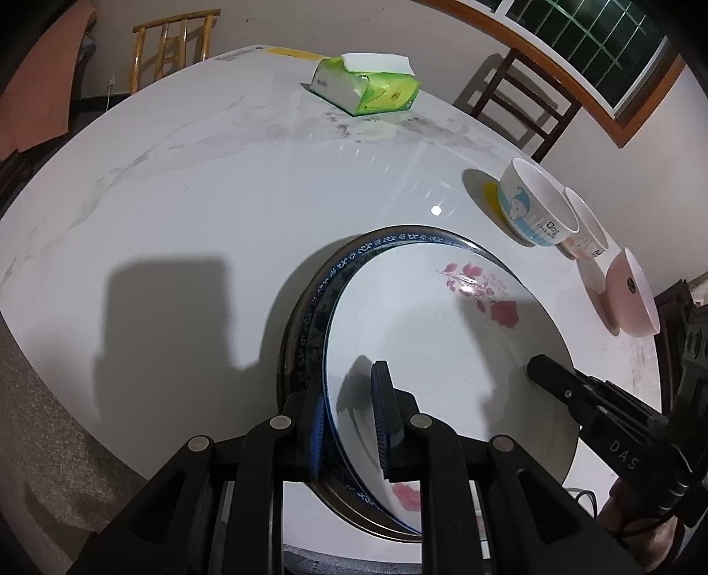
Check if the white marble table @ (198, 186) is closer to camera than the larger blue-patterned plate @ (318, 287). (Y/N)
N
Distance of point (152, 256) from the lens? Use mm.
Around 147 mm.
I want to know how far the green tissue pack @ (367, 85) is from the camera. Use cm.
Its depth is about 25.7 cm.
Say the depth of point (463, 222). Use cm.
Point (463, 222) sits about 25.0 cm away.
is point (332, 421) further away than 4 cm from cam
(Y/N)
Y
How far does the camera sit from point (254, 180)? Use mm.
Depth: 199 mm.
